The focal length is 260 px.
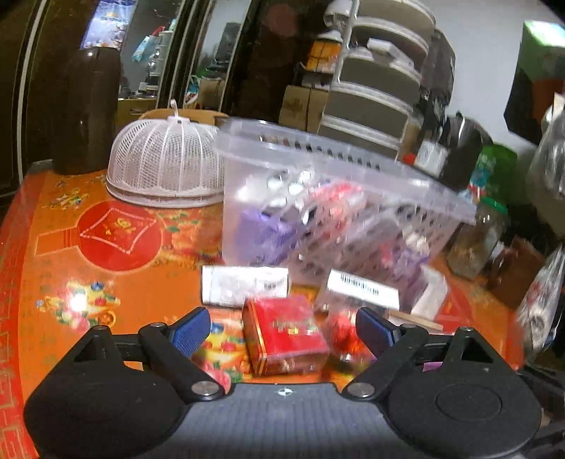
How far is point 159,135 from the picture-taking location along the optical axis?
31.0 cm

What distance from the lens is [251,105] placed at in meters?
1.187

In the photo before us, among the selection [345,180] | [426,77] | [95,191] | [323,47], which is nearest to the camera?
[345,180]

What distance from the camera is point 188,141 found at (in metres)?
0.326

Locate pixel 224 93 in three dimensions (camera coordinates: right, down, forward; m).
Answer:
(-0.273, -0.743, 1.061)

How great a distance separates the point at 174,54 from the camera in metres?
0.784

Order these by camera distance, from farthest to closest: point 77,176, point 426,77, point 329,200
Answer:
point 426,77 > point 77,176 > point 329,200

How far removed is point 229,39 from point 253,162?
1941 millimetres

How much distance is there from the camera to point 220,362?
0.170m

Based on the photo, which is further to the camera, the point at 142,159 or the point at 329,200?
the point at 142,159

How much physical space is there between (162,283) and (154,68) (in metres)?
1.939

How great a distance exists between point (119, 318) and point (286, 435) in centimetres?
18.1

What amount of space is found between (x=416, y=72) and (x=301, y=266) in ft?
2.025

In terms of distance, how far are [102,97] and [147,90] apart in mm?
1407

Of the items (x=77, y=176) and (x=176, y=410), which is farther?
(x=77, y=176)

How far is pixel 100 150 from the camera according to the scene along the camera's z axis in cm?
39.7

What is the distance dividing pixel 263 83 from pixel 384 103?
34.27 inches

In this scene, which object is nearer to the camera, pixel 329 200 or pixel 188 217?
pixel 329 200

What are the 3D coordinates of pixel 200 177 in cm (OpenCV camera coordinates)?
(-11.3, -10.1, 34.5)

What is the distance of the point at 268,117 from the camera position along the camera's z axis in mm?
1291

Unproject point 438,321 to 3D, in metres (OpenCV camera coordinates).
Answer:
(0.188, 0.085, 0.267)

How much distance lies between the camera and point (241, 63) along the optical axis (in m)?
1.005

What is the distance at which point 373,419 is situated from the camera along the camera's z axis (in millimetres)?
49
